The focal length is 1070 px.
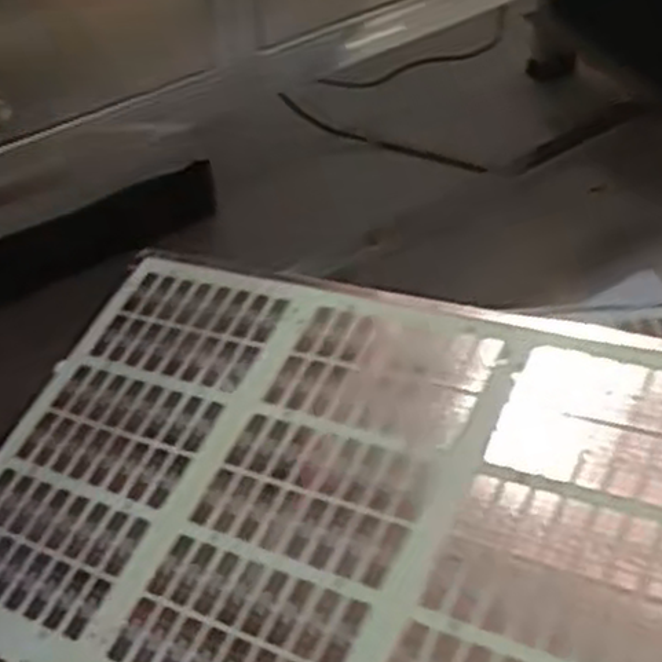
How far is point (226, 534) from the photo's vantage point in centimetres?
42.8

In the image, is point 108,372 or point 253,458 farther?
point 108,372

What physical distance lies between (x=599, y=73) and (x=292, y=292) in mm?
1248

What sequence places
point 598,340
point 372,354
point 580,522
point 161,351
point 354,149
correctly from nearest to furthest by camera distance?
point 580,522
point 598,340
point 372,354
point 161,351
point 354,149

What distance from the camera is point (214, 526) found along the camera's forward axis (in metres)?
0.431

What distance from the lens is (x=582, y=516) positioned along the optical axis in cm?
37.0

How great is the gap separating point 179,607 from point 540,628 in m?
0.140

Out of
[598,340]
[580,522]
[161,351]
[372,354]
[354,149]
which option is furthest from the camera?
[354,149]

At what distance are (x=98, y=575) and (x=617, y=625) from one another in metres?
0.208

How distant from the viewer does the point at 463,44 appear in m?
1.596

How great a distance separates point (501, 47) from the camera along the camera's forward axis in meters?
1.610

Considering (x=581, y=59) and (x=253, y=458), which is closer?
(x=253, y=458)

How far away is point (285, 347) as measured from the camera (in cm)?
47.7

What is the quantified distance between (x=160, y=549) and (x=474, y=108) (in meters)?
1.321

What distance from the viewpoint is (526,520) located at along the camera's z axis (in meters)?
0.379

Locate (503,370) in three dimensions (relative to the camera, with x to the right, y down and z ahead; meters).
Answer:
(0.068, 0.015, 0.419)

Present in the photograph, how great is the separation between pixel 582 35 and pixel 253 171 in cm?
55.5

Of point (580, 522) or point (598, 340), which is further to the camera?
point (598, 340)

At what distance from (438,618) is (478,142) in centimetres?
134.7

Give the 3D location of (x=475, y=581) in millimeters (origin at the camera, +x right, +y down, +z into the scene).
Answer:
(50, 86, 371)

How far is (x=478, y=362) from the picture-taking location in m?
0.424

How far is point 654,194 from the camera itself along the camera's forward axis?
4.624 ft

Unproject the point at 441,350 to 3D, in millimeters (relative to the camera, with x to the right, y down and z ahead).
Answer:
(45, 8, 436)
